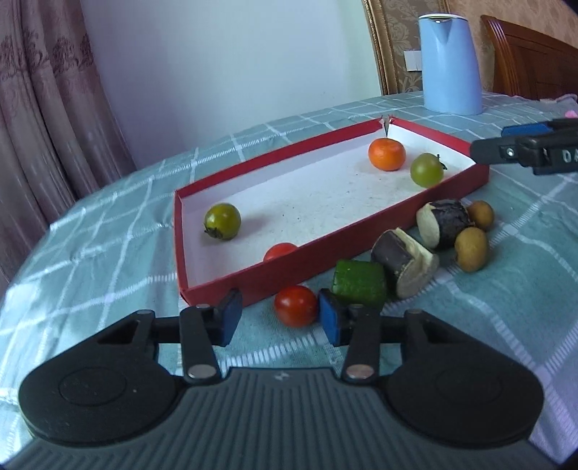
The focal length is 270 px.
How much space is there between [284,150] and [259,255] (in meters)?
0.167

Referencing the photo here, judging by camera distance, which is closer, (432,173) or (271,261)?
(271,261)

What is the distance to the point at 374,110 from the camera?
0.538m

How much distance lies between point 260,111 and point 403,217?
105.4cm

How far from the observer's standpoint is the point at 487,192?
215mm

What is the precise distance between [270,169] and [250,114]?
2.907 ft

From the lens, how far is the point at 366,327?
84 mm

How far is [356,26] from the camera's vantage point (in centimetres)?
85.7

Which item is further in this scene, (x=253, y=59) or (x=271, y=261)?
(x=253, y=59)

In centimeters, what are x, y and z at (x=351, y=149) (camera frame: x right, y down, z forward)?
(9.7, -11.2, 35.7)

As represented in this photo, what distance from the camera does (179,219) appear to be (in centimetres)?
26.0

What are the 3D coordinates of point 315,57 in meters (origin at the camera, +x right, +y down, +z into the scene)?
(0.138, -0.716, 0.954)

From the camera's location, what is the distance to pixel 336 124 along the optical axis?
1.597 feet

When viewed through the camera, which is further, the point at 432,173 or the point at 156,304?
the point at 432,173

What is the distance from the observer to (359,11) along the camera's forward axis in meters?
0.810

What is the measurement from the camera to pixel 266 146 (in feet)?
1.551

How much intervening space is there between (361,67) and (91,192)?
121.1 centimetres

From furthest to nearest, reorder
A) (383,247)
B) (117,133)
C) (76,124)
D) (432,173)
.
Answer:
(117,133) → (76,124) → (432,173) → (383,247)

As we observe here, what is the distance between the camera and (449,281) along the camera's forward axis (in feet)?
0.498

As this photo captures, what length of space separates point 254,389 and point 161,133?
1.306 meters

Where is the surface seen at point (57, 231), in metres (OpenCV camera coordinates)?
(-0.482, 0.003, 0.431)

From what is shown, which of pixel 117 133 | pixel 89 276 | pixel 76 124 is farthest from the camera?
pixel 117 133

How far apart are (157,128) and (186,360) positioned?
1.294m
